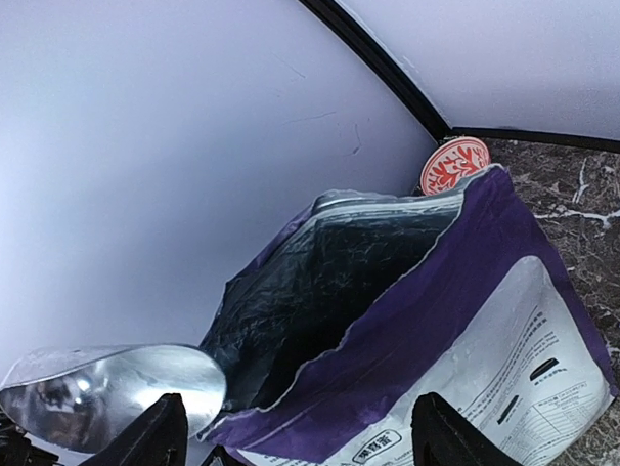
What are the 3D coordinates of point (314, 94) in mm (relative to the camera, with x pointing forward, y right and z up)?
(533, 8, 221)

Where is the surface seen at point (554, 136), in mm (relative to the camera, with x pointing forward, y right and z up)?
(413, 355, 139)

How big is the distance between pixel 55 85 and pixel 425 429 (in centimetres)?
53.7

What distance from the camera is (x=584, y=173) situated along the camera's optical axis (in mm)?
351

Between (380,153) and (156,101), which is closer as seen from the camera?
(156,101)

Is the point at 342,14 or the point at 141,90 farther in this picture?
the point at 342,14

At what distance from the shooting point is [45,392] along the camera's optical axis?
3.92 inches

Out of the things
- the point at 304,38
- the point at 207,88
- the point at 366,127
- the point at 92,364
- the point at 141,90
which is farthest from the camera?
the point at 366,127

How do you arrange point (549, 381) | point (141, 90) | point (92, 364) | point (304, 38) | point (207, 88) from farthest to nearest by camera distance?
point (304, 38) → point (207, 88) → point (141, 90) → point (549, 381) → point (92, 364)

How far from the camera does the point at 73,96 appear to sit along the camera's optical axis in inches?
14.94

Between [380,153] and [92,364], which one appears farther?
[380,153]

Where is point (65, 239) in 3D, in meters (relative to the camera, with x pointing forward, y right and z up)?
(0.420, -0.350, -0.008)

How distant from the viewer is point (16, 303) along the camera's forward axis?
0.400m

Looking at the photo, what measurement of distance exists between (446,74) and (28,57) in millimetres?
628

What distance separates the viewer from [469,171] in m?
0.491

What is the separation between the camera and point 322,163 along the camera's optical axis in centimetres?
56.7

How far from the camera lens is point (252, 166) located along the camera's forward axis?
1.701 ft

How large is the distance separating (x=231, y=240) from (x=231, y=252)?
0.065 ft

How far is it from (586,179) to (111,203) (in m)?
0.639

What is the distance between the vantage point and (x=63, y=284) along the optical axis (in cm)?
43.0

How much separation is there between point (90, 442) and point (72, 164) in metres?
0.419

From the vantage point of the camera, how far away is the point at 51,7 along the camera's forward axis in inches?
12.84

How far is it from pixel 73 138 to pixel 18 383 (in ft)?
1.345
